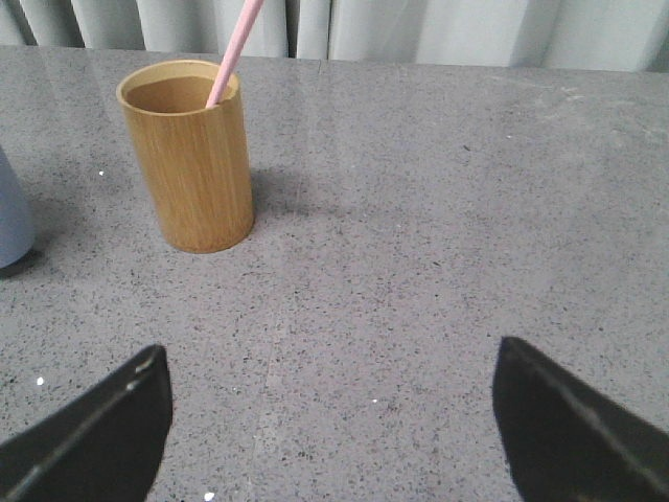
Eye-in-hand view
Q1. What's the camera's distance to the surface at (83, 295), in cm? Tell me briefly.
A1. Approximately 38.8 cm.

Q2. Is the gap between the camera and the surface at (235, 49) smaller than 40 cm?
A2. Yep

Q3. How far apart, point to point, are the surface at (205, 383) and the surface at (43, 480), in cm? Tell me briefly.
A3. approx 28.2 cm

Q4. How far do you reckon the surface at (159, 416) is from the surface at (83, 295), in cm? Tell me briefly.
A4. Somewhere around 32.2 cm.

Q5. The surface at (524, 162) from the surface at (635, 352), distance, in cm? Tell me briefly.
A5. They're about 22.5 cm apart.

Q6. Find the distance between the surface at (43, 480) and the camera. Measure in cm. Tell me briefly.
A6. The surface at (43, 480) sits about 6.6 cm away.

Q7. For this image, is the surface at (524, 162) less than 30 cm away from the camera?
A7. Nope

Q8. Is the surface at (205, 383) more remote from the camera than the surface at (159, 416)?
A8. Yep

